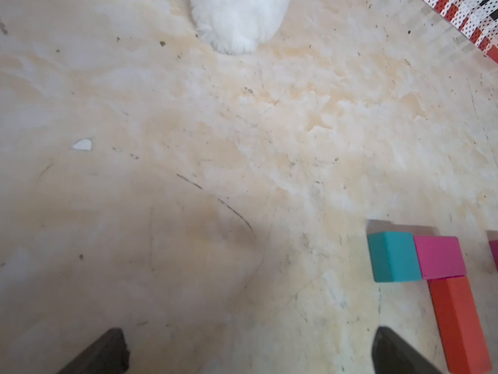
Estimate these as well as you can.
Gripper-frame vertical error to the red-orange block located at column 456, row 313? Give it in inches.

2.5 inches down.

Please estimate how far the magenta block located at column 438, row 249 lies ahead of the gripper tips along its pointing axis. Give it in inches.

Approximately 3.6 inches.

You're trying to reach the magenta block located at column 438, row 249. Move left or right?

Right.

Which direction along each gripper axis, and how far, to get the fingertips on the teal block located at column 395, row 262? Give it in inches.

3.7 inches to the right, 0.9 inches down, 2.6 inches forward.

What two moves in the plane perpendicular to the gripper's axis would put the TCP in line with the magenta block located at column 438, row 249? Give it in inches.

5.6 inches to the right, 1.2 inches down.

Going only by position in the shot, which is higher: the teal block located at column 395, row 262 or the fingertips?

The teal block located at column 395, row 262.

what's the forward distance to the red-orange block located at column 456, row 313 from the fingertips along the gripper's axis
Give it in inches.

Approximately 2.5 inches.

